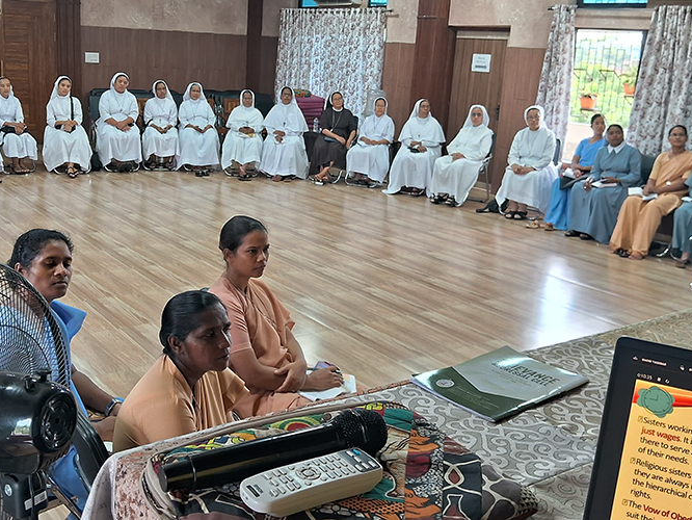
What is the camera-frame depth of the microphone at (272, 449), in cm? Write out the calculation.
Opposite edges: (159, 475), (387, 428)
True size parallel to the image plane ~ 34.1 cm
Size in pixels = sqrt((387 - 159)**2 + (475 - 428)**2) = 233 px
Focal length ~ 810 px
Distance from the camera = focal length * true size / size in pixels = 810 * 34.1 / 233 = 118.5 cm
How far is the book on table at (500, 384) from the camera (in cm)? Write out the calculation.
Opposite edges: (411, 378), (588, 380)
True size parallel to the image plane ~ 39.1 cm
Size in pixels = sqrt((588 - 411)**2 + (380 - 378)**2) = 177 px
Distance from the camera = focal length * true size / size in pixels = 810 * 39.1 / 177 = 178.9 cm
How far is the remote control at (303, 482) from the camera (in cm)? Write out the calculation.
Opposite edges: (243, 502), (381, 465)
True size parallel to the image plane ~ 19.9 cm
Size in pixels = sqrt((381 - 243)**2 + (502 - 465)**2) = 143 px
Distance from the camera = focal length * true size / size in pixels = 810 * 19.9 / 143 = 112.7 cm
